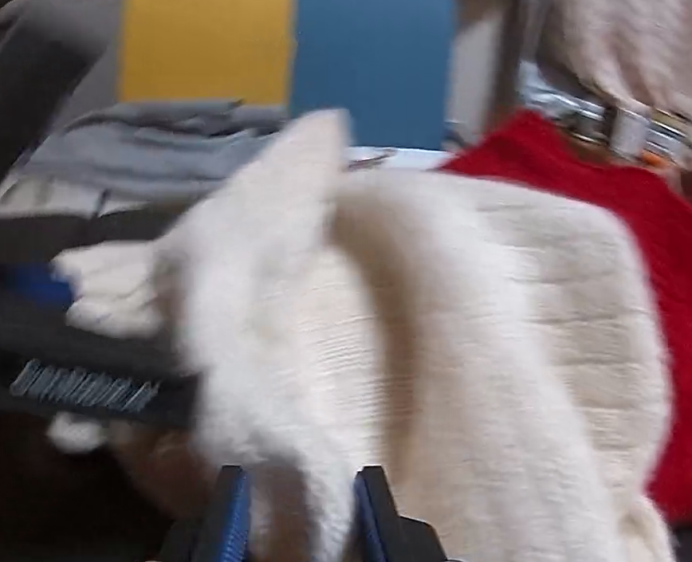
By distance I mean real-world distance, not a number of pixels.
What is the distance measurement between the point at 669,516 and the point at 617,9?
1.453 metres

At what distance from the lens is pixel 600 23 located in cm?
114.8

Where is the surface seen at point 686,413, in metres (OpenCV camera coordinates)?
(0.201, 0.068, 0.227)

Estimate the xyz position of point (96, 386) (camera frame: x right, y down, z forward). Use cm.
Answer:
(-5.9, 2.4, 10.3)

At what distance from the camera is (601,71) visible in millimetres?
1221

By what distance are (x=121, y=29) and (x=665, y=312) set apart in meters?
1.157

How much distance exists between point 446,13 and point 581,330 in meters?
1.125

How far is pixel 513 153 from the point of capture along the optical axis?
339 mm

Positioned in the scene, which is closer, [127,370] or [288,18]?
[127,370]

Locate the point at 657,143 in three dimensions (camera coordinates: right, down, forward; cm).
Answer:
(91.4, -43.1, 119.0)

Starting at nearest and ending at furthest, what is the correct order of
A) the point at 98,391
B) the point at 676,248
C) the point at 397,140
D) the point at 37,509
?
the point at 98,391 → the point at 37,509 → the point at 676,248 → the point at 397,140

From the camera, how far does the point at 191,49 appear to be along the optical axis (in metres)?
0.981

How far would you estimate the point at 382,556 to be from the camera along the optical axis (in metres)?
0.076

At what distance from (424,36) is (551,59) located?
0.446 meters

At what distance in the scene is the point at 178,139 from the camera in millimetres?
927

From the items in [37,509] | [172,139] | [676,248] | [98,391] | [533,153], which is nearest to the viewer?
[98,391]

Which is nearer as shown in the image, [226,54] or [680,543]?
[680,543]

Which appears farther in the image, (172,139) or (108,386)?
(172,139)

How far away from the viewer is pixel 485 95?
1.374 meters

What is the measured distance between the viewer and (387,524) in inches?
3.34

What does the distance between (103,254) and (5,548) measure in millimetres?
262

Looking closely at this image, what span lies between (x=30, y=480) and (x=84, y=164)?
0.777 meters

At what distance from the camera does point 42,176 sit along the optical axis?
83.0 cm
